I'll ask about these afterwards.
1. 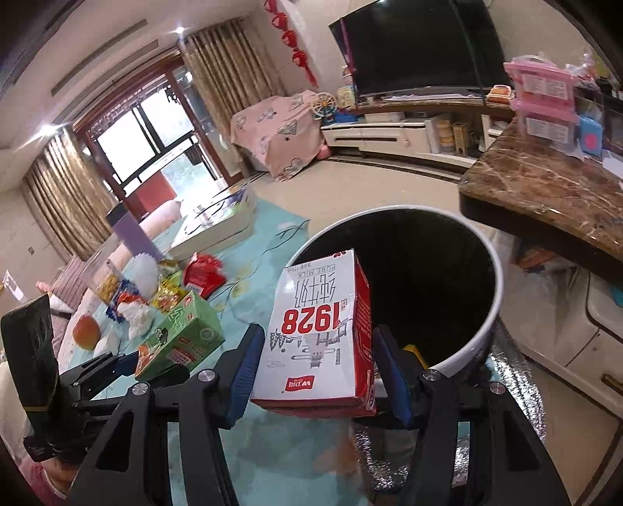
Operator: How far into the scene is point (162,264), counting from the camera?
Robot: 15.6 inches
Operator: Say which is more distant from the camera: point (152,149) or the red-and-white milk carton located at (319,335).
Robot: Point (152,149)
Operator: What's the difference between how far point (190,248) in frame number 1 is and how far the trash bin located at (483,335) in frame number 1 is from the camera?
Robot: 11.4 inches
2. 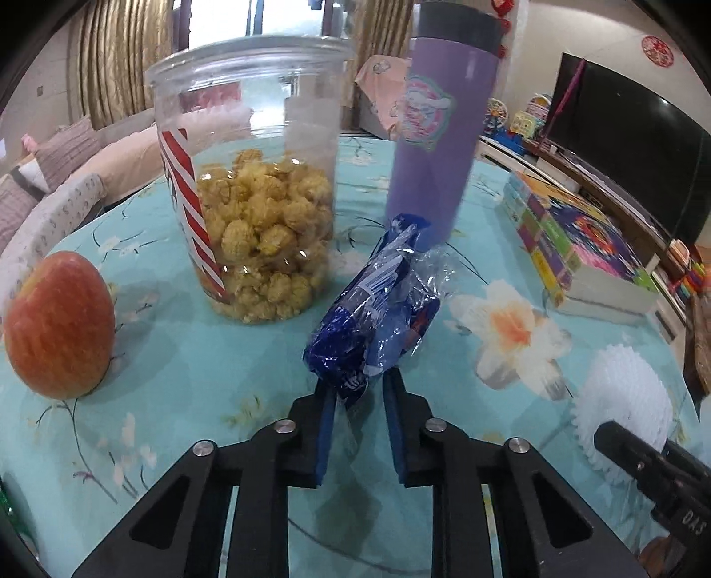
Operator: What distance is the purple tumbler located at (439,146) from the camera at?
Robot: 4.6 inches
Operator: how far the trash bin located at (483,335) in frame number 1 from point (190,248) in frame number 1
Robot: 17.8 inches
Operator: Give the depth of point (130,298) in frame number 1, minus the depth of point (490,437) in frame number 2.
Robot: 10.4 inches
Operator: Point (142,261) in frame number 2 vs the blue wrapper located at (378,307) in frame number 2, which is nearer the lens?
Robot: The blue wrapper located at (378,307) in frame number 2
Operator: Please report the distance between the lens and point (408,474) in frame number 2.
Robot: 2.4 inches
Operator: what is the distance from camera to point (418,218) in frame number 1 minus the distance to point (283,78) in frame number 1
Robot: -76.6 inches
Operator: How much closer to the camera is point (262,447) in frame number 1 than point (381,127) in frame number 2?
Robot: 60.1 inches
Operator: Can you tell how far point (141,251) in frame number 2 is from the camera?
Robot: 6.2 inches
